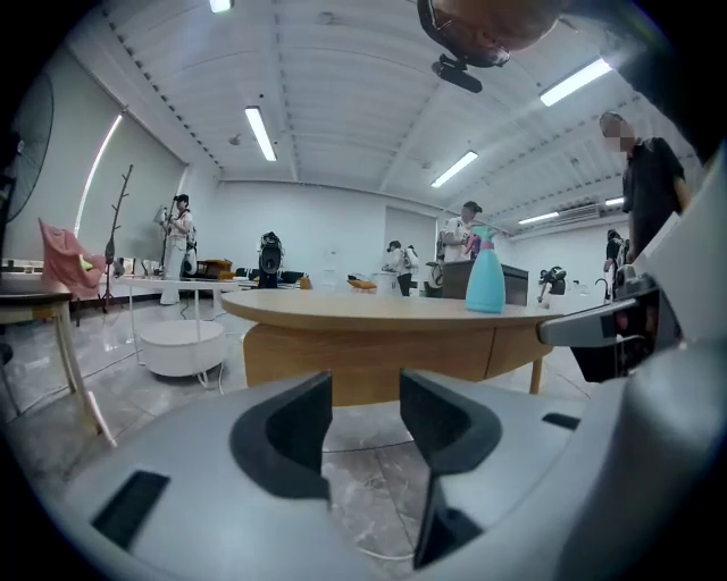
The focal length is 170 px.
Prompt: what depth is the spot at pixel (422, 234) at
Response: Its depth is about 4.02 m.

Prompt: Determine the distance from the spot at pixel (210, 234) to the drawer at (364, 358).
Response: My estimate is 4.37 m.

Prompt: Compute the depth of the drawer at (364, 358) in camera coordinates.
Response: Approximately 0.19 m.

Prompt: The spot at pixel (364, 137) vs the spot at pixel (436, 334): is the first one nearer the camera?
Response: No.

